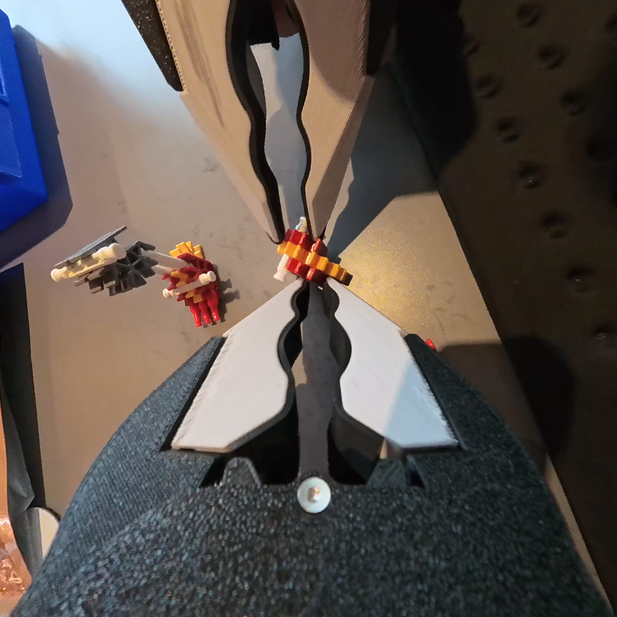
1. How far off is the point at (219, 311) from whoever took this picture? Roughly is fine.
7 inches
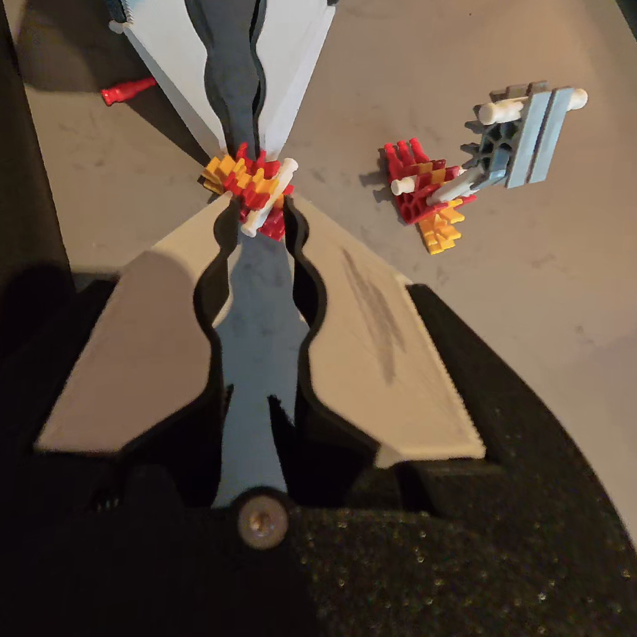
2. How far off is the point at (395, 248) from whoever took this picture? Roughly is fine.
7 inches
